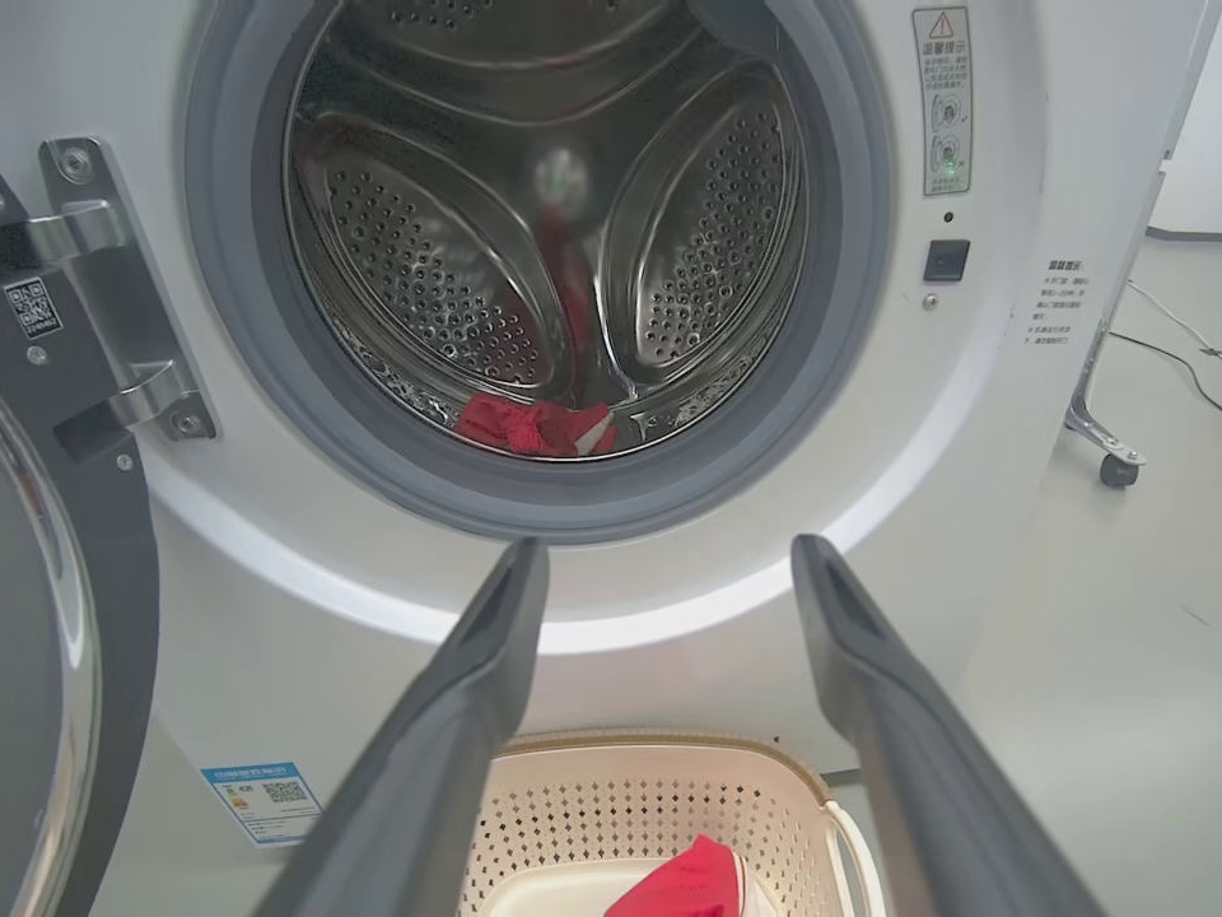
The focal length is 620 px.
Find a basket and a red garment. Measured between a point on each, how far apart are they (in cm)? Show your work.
Basket: pixel (603, 800), depth ≈ 42.3 cm
Red garment: pixel (541, 428), depth ≈ 40.6 cm
Offset across the image ≈ 25.6 cm
Depth offset = 42.3 - 40.6 = 1.7 cm
Distance = √(offset across the image² + depth offset²) = √(25.6² + 1.7²) = 25.7 cm
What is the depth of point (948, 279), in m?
0.307
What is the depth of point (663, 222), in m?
0.527
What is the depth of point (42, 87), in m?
0.218
